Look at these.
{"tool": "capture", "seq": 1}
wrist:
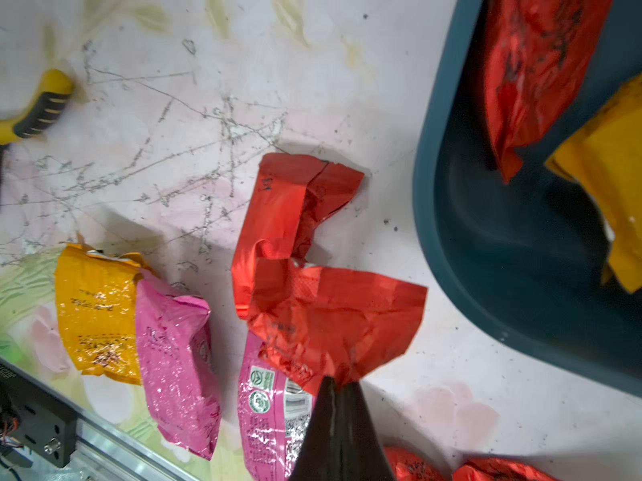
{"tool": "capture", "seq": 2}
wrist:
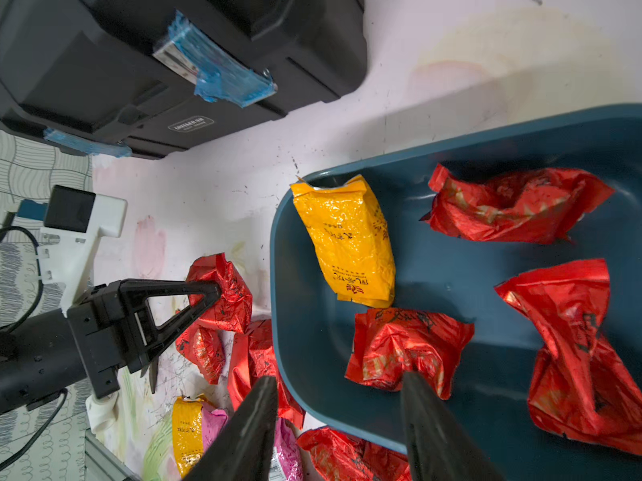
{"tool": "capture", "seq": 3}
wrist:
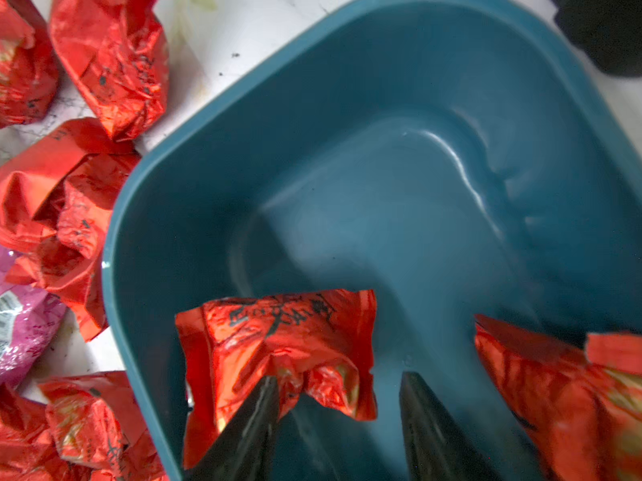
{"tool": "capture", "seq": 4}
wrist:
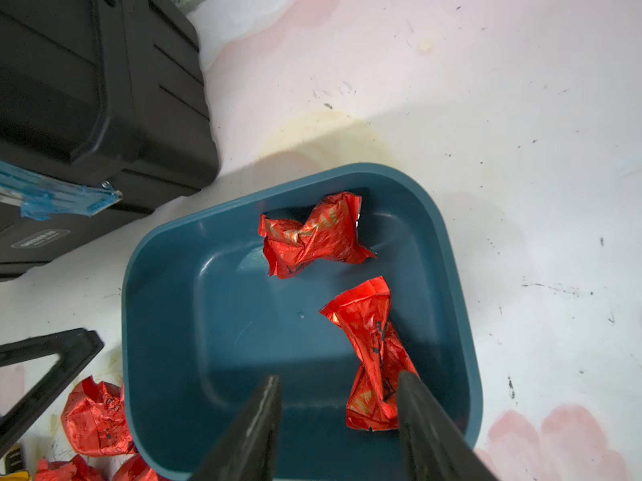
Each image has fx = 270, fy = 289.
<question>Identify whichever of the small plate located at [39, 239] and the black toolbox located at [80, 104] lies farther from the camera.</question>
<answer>small plate</answer>
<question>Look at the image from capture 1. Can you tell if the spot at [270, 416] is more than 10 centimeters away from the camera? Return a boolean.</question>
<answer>true</answer>
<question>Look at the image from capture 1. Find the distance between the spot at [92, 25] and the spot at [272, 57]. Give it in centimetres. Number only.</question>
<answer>12.3</answer>
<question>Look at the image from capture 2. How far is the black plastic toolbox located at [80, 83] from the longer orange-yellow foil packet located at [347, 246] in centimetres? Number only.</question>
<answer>24.8</answer>
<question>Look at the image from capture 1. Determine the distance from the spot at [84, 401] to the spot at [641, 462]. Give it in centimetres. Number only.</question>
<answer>42.6</answer>
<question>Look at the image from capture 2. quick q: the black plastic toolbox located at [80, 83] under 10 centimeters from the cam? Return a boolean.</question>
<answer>false</answer>
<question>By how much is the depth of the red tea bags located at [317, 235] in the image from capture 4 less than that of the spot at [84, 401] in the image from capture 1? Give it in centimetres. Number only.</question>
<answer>10.0</answer>
